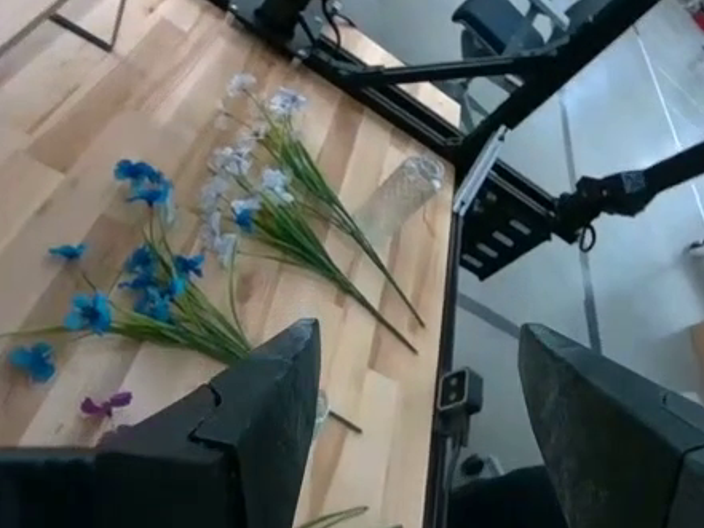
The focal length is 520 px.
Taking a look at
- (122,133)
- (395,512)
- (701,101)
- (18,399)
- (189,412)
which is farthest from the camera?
(701,101)

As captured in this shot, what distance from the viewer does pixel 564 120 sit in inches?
136.93

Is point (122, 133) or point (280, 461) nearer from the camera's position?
point (280, 461)

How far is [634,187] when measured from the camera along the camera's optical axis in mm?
822

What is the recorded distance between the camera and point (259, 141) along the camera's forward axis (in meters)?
0.645

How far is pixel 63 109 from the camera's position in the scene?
52.5cm

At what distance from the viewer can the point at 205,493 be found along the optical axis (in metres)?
0.056

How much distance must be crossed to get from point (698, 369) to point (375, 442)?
9.704 feet

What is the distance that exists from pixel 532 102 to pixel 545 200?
236mm

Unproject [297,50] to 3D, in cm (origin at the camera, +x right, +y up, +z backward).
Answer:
(-7.8, 31.1, -75.1)

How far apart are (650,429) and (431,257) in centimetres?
65.9

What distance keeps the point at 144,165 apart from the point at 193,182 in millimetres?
66

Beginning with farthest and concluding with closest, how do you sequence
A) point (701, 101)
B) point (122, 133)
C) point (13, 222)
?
point (701, 101)
point (122, 133)
point (13, 222)

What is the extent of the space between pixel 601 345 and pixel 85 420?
2.432 m

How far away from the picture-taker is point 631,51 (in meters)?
5.062

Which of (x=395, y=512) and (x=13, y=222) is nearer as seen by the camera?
(x=13, y=222)

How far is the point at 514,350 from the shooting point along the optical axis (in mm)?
2035

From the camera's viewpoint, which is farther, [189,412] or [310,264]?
[310,264]

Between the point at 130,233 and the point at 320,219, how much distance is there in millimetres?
222

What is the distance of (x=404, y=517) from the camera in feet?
1.659

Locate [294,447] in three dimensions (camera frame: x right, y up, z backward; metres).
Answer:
(-0.010, -0.032, -0.090)

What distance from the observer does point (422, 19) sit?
2.962 m

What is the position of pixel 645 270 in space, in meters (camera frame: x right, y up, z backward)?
(1.784, -0.038, -3.030)
